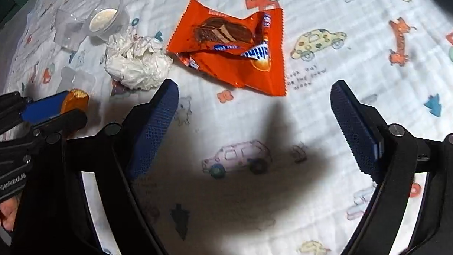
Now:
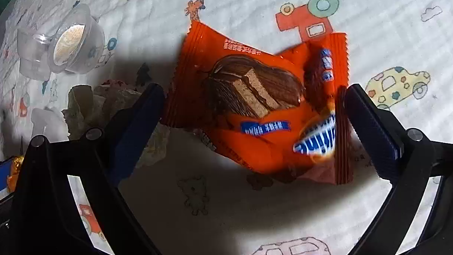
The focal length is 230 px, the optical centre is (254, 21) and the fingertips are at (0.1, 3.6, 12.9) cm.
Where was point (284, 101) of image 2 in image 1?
[240, 40]
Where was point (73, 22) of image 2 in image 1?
[106, 6]
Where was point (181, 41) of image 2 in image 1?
[183, 13]
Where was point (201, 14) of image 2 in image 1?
[199, 0]
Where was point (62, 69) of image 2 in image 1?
[96, 36]
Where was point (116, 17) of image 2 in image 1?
[139, 5]
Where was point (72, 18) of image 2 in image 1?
[104, 5]
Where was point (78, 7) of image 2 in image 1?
out of view
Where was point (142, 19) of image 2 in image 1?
[158, 5]
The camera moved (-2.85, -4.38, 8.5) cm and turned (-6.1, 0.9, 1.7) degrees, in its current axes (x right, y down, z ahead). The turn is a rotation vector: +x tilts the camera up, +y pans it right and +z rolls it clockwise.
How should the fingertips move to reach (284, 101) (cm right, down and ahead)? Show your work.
Same point in image 1: (240, 40)
Lens distortion: small
Without the rotation = (240, 40) rotated by (6.1, -0.9, -1.7) degrees = (237, 16)
Shift in y = 16 - 101 = -85 px
Pixels from centre = 16 - 21 = -5 px
Depth = (focal length * move down - pixels from centre * move ahead) / shift = (230 * (-4.38) - (-5) * 8.5) / (-85) = (-1007.4 - (-42.5)) / (-85) = -964.9 / (-85) = 11.4 cm
Right of the camera ~ 1.6 cm
Down from the camera ~ 4.2 cm
Offset = (right, down, depth) - fingertips = (1.6, 4.2, 11.4) - (0.1, 3.6, 12.9) = (1.5, 0.6, -1.5) cm
Between the fingers? yes
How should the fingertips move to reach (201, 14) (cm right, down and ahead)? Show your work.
Same point in image 1: (199, 0)
Lens distortion: small
Without the rotation = (199, 0) rotated by (6.1, -0.9, -1.7) degrees = (193, -23)
Shift in y = -23 - 14 = -37 px
Pixels from centre = -23 - 21 = -44 px
Depth = (focal length * move down - pixels from centre * move ahead) / shift = (230 * (-4.38) - (-44) * 8.5) / (-37) = (-1007.4 - (-374)) / (-37) = -633.4 / (-37) = 17.1 cm
Right of the camera = (x - centre x) * depth / focal length = (201 - 254) * 17.1 / 230 = -3.9 cm
Down from the camera = (y - centre y) * depth / focal length = (14 - 21) * 17.1 / 230 = -0.5 cm
Offset = (right, down, depth) - fingertips = (-3.9, -0.5, 17.1) - (0.1, 3.6, 12.9) = (-4.0, -4.1, 4.2) cm
Between the fingers? no
